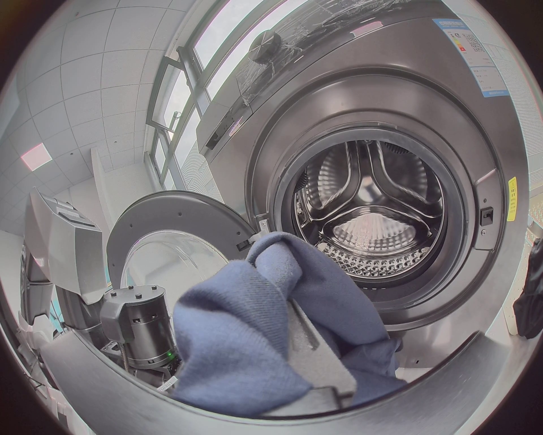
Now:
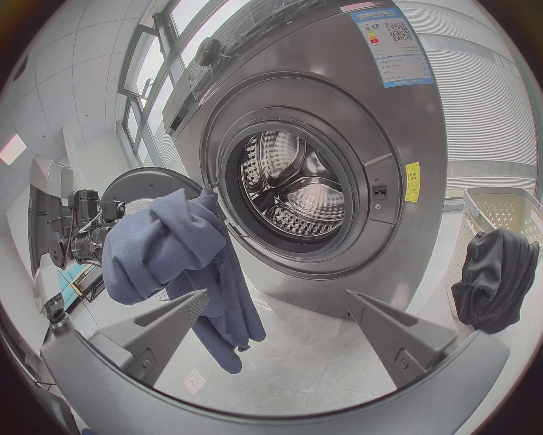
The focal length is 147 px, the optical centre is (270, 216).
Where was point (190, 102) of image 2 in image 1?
[237, 110]
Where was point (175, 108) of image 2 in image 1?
[214, 121]
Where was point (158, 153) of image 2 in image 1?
[184, 185]
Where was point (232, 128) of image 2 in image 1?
[300, 140]
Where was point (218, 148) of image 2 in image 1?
[274, 168]
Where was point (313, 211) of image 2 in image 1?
[366, 245]
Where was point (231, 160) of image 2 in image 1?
[291, 184]
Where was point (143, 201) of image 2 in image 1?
[168, 233]
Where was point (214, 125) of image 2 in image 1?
[272, 137]
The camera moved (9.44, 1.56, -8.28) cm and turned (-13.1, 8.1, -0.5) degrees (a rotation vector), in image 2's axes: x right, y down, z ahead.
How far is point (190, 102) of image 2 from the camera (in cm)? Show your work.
Same point in image 1: (237, 110)
Lens distortion: too large to triangulate
Depth ≈ 25.4 cm
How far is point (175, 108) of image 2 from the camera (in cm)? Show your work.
Same point in image 1: (214, 121)
Lens distortion: too large to triangulate
Depth ≈ 28.6 cm
